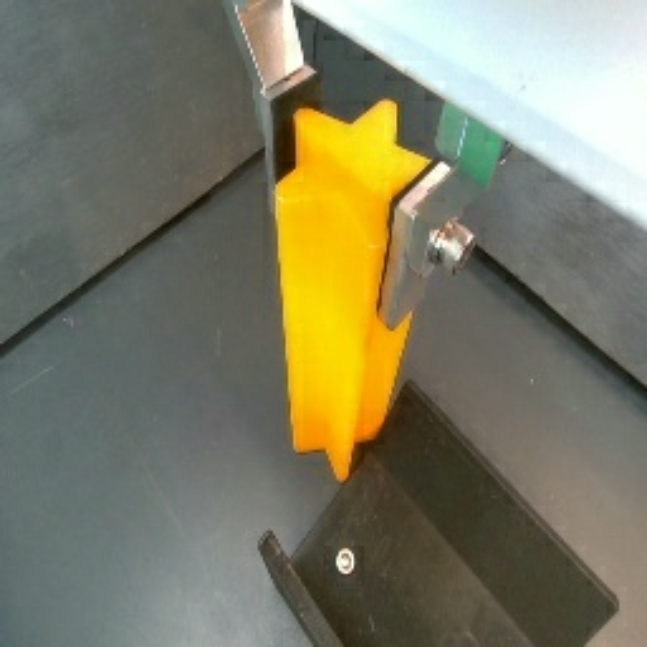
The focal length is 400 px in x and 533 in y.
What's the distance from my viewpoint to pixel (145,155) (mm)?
Around 300 millimetres

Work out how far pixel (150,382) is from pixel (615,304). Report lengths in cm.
Around 30.8 centimetres

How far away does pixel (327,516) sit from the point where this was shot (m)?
Around 0.220 metres

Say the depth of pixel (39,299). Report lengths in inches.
Around 10.7 inches

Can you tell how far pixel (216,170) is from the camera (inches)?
Around 13.0 inches

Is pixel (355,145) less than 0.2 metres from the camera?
Yep

